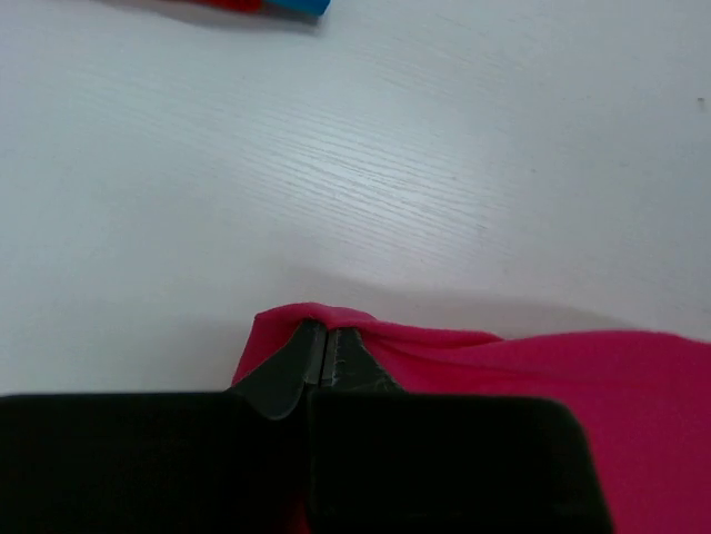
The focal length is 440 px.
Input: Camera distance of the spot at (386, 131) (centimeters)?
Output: Approximately 29.5 centimeters.
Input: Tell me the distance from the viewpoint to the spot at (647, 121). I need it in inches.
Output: Approximately 12.5 inches.
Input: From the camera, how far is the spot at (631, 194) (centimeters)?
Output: Approximately 31.6 centimeters.
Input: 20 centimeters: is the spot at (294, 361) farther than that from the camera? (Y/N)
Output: N.
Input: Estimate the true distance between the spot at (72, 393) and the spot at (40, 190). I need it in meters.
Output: Approximately 0.128 meters.
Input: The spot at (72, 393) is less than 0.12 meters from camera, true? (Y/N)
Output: N.
